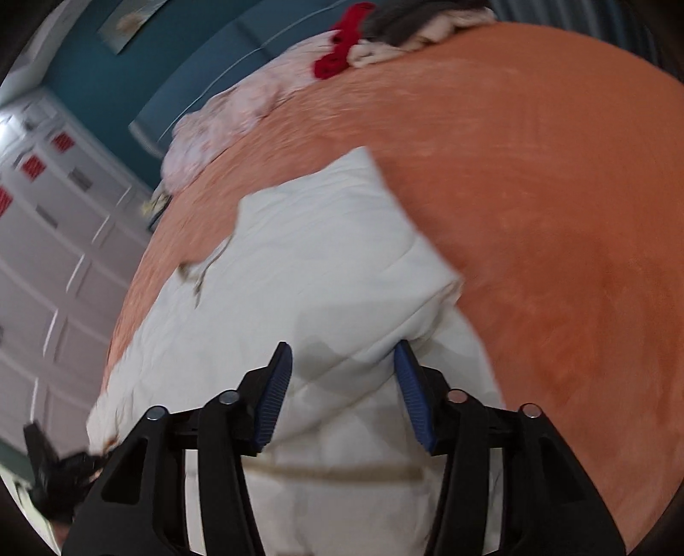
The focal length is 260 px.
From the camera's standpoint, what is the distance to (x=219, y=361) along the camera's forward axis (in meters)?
0.21

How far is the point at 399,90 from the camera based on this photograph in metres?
0.39

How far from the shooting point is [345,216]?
191 millimetres

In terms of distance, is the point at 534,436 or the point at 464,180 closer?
the point at 534,436

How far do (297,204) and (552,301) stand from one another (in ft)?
0.76

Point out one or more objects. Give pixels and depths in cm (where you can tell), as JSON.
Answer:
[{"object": "orange worktop", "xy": [555, 193], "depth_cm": 14.3}, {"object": "white cabinets", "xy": [51, 205]}]

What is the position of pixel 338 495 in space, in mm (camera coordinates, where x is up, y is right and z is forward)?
(-110, -2, 100)

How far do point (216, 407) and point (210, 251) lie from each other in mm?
408

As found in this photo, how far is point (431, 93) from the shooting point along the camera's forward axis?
12.69 inches

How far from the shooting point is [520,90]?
8.73 inches

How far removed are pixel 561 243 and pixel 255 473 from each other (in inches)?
9.72

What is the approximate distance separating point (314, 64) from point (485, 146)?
976 mm

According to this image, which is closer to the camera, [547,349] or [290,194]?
[547,349]

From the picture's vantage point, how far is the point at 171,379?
0.24 meters

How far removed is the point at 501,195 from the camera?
171 mm

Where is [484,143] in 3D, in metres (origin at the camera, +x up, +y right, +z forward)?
(0.134, 0.142, 0.209)

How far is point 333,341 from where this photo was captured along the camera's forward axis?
13.6 cm

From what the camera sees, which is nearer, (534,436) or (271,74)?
(534,436)
